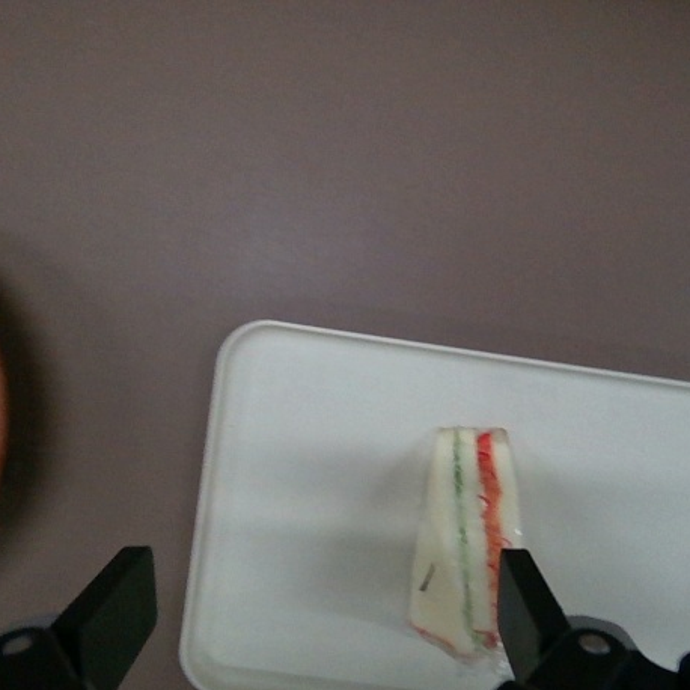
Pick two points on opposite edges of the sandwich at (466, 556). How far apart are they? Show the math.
Actual size ~ 15.8 cm
Opposite edges: (450, 652), (489, 430)
Size in the image = sqrt((489 - 450)**2 + (652 - 430)**2) = 225 px
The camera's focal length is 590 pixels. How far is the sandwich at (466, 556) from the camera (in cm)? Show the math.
Depth = focal length * actual size / size in the image = 590 * 15.8 / 225 = 41.4 cm
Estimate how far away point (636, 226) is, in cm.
40.2
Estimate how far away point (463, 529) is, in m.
0.40
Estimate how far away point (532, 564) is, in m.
0.13
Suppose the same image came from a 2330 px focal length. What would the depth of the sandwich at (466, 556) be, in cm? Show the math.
Depth = focal length * actual size / size in the image = 2330 * 15.8 / 225 = 163.6 cm
